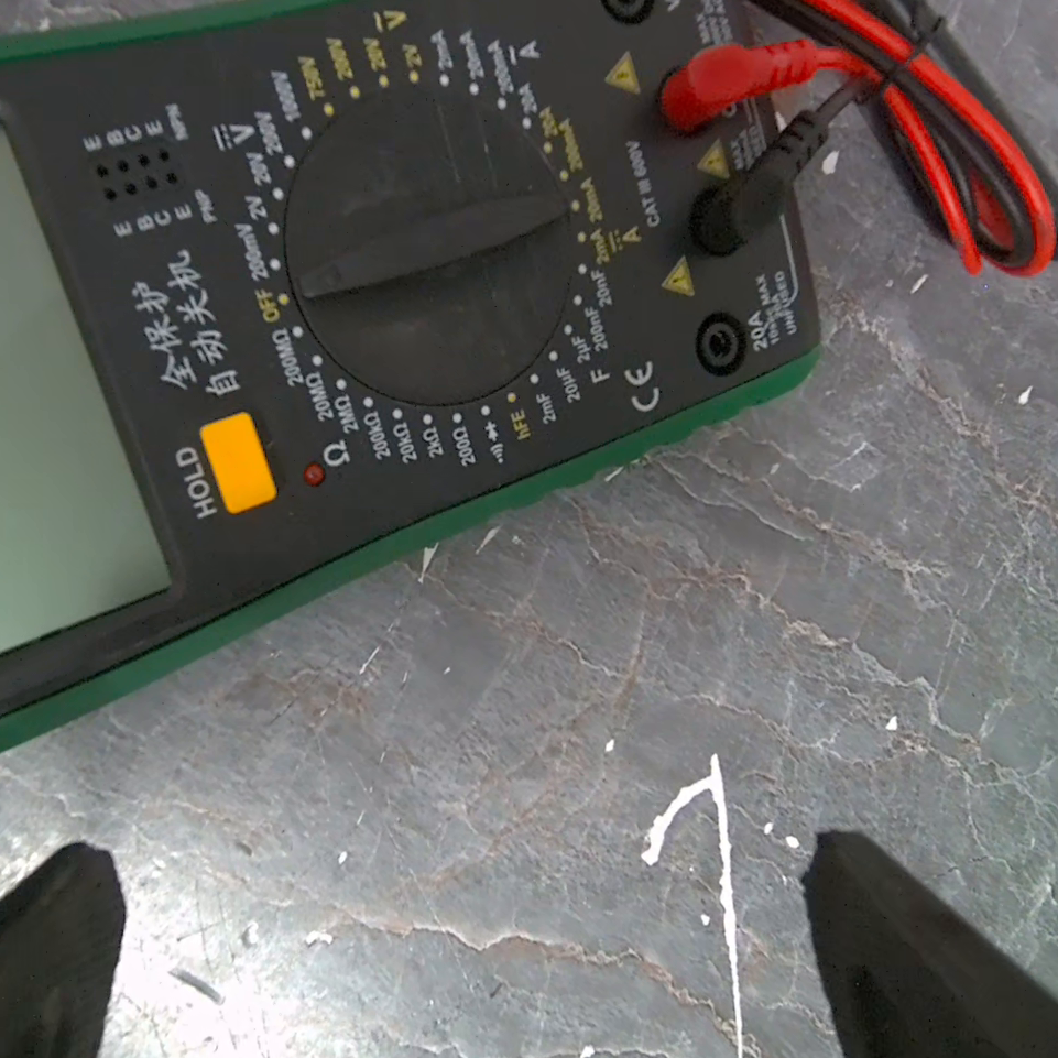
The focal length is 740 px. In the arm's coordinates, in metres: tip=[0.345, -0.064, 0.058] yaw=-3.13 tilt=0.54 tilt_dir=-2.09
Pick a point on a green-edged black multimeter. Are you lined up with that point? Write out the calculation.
Green-edged black multimeter: at (152, 356)
Spot straight below the gripper: (394, 752)
Gap right in the picture ≈ -0.038 m
Gap up in the picture ≈ 0.065 m
Picture right, in the arm's axes = (cos(yaw), sin(yaw)) = (cos(-3.13), sin(-3.13)) = (-1.000, -0.012)
Picture up, in the arm's axes = (-sin(yaw), cos(yaw)) = (0.012, -1.000)
Move = gap right × picture right + gap up × picture up = -0.038 × (-1.000, -0.012) + 0.065 × (0.012, -1.000) = (0.039, -0.065) m
New position = tip + move = (0.345, -0.064) + (0.039, -0.065) = (0.384, -0.129) m
Length of the move = √(0.039² + (-0.065)²) = 0.076 m
Lined up (within 0.02 m)? 0.076 ≥ 0.02, so no
